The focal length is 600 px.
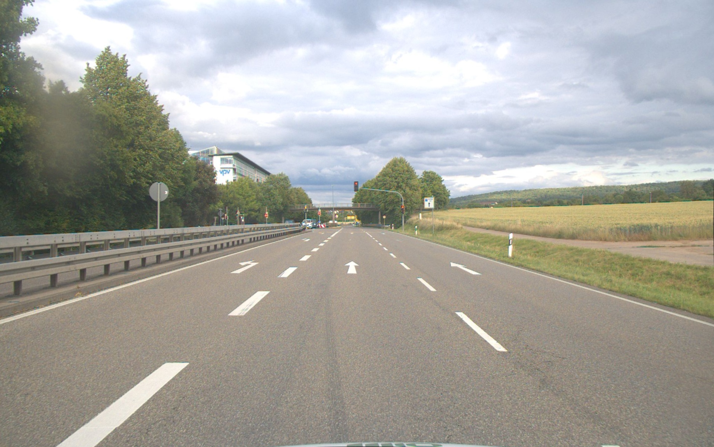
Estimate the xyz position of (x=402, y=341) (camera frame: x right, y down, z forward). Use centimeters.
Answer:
(50, 144, 744)

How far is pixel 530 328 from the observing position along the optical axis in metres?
8.54

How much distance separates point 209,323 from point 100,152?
34047mm

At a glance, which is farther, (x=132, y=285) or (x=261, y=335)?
(x=132, y=285)

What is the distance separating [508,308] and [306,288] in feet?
15.1

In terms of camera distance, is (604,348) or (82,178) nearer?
(604,348)

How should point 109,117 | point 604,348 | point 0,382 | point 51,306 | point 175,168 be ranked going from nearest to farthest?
point 0,382
point 604,348
point 51,306
point 109,117
point 175,168

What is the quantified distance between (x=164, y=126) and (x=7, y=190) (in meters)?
20.0

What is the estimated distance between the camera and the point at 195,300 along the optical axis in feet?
36.9

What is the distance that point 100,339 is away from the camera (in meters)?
7.54

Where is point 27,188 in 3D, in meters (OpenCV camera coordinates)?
(-17.26, -1.52, 30.93)

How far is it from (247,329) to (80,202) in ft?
124

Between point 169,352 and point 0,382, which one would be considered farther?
point 169,352

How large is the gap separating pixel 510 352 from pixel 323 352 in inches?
84.9

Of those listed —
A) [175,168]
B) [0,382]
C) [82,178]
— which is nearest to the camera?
[0,382]

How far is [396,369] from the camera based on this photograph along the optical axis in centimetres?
608

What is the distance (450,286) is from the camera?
13.8 metres

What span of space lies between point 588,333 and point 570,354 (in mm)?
1486

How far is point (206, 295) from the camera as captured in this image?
12.0 metres

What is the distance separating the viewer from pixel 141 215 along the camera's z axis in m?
51.2

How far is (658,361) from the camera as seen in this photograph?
655 cm

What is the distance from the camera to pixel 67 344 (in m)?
7.26

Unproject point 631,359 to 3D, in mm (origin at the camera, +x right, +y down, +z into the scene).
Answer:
(2972, 1474, 6647)
